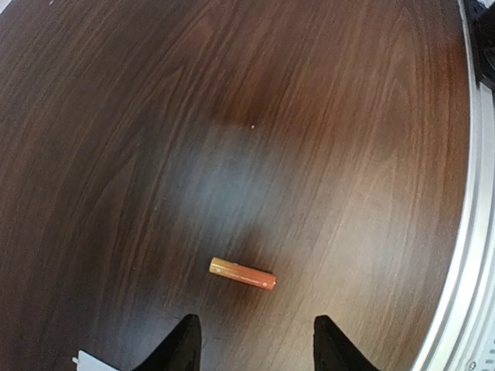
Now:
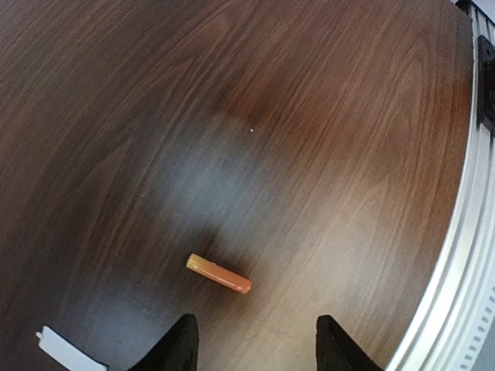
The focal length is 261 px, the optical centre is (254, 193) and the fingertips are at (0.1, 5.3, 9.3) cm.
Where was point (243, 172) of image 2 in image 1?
[251, 169]
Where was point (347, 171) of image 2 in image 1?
[354, 152]
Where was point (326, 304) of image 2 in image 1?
[354, 288]
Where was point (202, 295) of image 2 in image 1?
[229, 297]
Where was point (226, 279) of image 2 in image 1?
[250, 277]
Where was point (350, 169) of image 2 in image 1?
[357, 149]
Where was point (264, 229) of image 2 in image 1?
[280, 222]
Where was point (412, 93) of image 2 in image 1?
[406, 63]
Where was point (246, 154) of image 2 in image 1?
[251, 151]
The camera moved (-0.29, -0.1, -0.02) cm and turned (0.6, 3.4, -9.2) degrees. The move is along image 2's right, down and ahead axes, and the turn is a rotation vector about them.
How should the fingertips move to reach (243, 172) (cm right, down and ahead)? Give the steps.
Match in image 1: (251, 169)
Lens distortion: small
Corrected for the turn = (251, 169) rotated by (-0.6, -3.4, 9.2) degrees = (239, 170)
Shift in x = 239 - 243 = -4 px, too small to triangulate
Estimated depth ~ 18.1 cm
Right of the camera = (x - centre x) * depth / focal length = (243 - 254) * 18.1 / 261 = -0.8 cm
Down from the camera = (y - centre y) * depth / focal length = (172 - 193) * 18.1 / 261 = -1.5 cm
Offset = (right, down, depth) - fingertips = (-0.8, -1.5, 18.1) - (0.1, 5.3, 9.3) = (-0.9, -6.8, 8.8) cm
Is that point where the fingertips would close? no
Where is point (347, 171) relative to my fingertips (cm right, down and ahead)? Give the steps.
Match in image 1: (354, 152)
Lens distortion: small
Corrected for the turn = (354, 152) rotated by (-0.6, -3.4, 9.2) degrees = (341, 171)
Shift in x = 341 - 347 = -6 px, too small to triangulate
Estimated depth ~ 18.9 cm
Right of the camera ~ 7.1 cm
Down from the camera ~ -1.6 cm
Offset = (right, down, depth) - fingertips = (7.1, -1.6, 18.9) - (0.1, 5.3, 9.3) = (7.0, -6.9, 9.6) cm
Is that point where the fingertips would close? no
